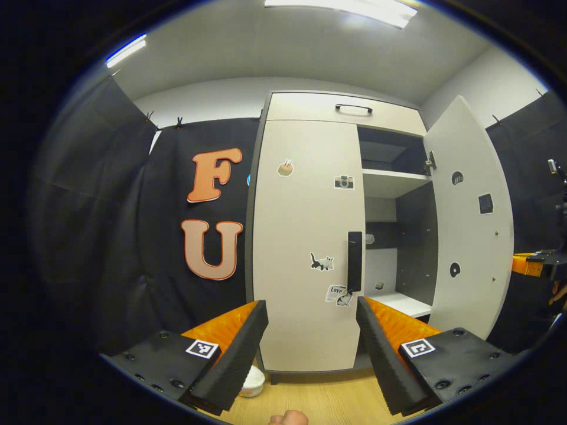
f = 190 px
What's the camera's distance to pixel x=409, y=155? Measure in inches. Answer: 21.6
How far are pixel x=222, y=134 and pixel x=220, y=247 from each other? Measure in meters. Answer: 0.709
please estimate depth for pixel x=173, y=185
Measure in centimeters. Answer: 91.3
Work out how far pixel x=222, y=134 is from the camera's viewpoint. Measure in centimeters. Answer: 98.0
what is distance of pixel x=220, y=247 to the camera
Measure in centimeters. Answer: 85.9
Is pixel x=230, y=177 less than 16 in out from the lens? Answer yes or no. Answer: No.
